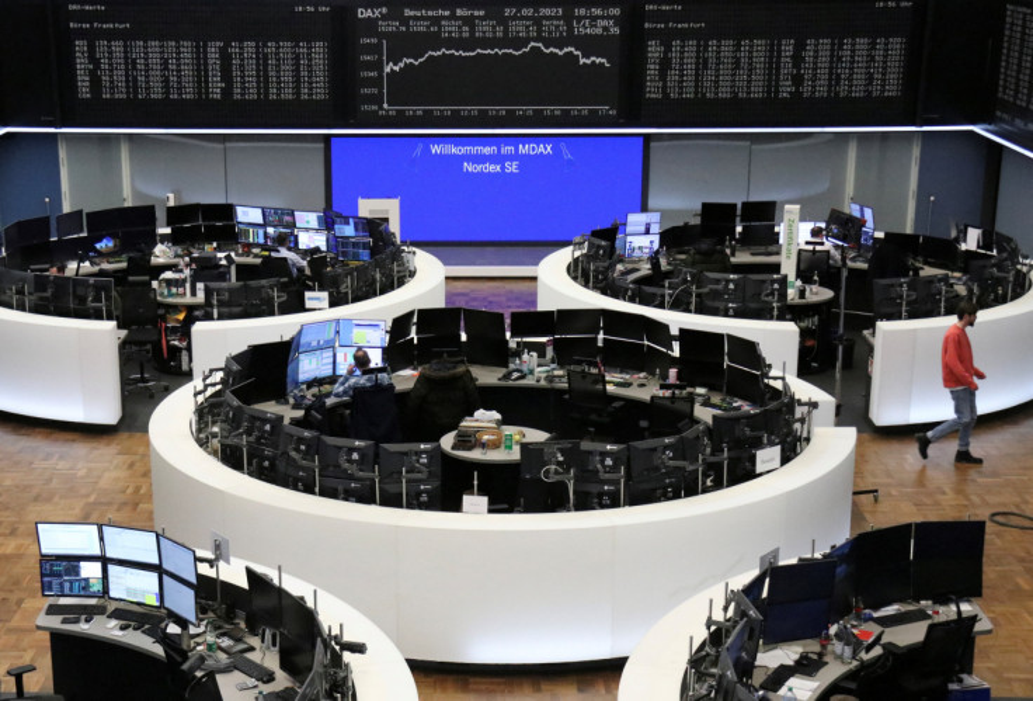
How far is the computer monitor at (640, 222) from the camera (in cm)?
1583.6
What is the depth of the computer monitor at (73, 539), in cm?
755.5
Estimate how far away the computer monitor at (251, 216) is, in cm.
1639.1
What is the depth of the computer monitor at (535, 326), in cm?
1151.6
